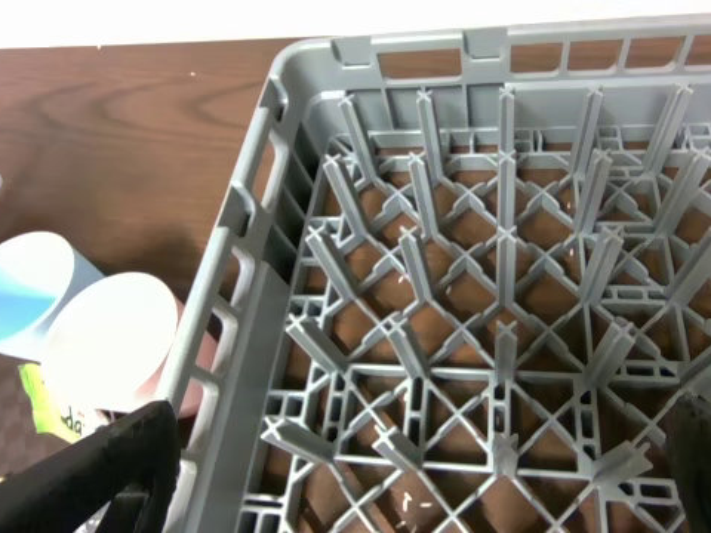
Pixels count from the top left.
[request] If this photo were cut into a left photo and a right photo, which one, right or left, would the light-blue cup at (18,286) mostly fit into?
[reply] Left
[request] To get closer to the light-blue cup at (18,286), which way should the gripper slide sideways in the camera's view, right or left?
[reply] Left
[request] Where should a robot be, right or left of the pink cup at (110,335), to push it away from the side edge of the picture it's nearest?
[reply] Left
